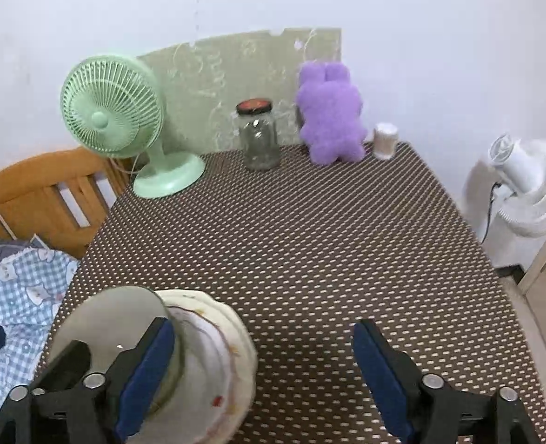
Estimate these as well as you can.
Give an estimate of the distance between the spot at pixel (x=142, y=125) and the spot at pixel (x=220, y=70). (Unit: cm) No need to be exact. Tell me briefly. 24 cm
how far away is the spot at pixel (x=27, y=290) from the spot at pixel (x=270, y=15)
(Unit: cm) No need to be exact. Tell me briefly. Looks like 99 cm.
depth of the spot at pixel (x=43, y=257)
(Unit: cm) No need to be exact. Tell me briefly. 73 cm.
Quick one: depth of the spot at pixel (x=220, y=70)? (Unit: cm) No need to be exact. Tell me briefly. 56 cm.
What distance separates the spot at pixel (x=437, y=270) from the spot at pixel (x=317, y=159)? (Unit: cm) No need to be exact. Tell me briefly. 33 cm or so.
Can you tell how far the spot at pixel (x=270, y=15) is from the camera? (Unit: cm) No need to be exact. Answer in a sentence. The spot at pixel (x=270, y=15) sits about 48 cm away.
